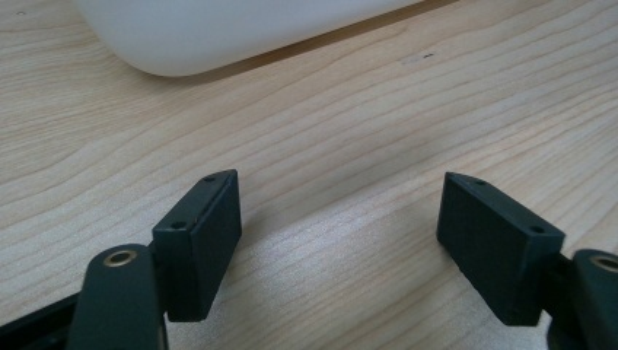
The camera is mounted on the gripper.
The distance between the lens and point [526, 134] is 128 millimeters.
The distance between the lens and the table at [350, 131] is 129 millimeters.
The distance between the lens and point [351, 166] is 121 millimeters.
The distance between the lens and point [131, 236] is 107 millimeters.
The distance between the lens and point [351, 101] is 136 millimeters.
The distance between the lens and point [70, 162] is 121 millimeters.
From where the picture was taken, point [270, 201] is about 114 millimeters away.
